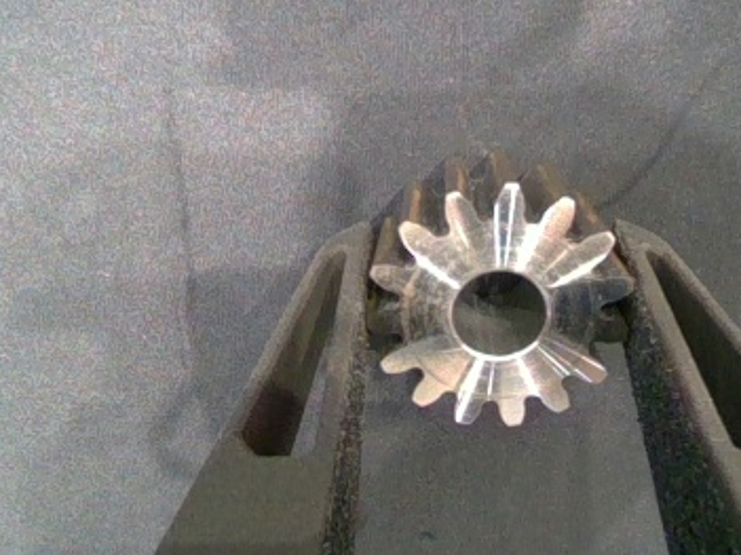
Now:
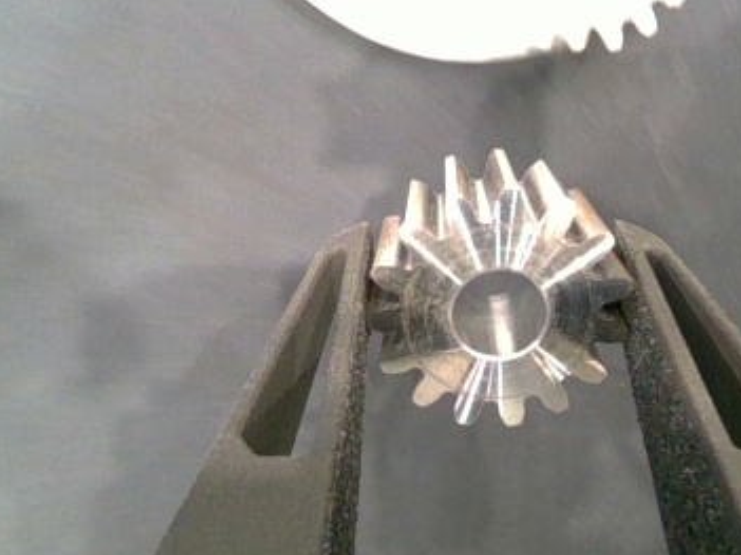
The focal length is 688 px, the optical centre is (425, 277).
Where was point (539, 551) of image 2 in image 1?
[486, 486]
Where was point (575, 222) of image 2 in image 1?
on the gripper
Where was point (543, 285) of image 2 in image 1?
moved
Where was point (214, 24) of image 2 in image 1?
out of view
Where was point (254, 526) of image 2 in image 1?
on the gripper
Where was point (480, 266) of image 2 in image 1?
moved
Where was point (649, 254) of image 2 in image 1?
on the gripper
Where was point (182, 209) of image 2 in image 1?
out of view
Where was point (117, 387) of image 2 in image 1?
out of view
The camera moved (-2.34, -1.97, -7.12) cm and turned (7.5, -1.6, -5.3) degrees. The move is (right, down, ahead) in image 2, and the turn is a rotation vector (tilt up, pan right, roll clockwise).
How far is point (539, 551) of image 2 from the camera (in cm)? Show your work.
Same point in image 1: (486, 486)
Lens distortion: small
Corrected for the turn = (486, 486) rotated by (-7.5, 1.6, 5.3) degrees = (484, 596)
Disparity in x = 484 - 539 = -55 px
Pixels from centre = 484 - 425 = 59 px
Depth = (focal length · move right - pixels from centre · move ahead) / disparity = (688 · (-2.34) - 59 · (-7.12)) / (-55) = (-1609.92 - (-420.08)) / (-55) = -1189.84 / (-55) = 21.6 cm
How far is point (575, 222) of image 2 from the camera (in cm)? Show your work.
Same point in image 1: it moves with the camera, so can't triangulate
Depth ≈ 11.1 cm
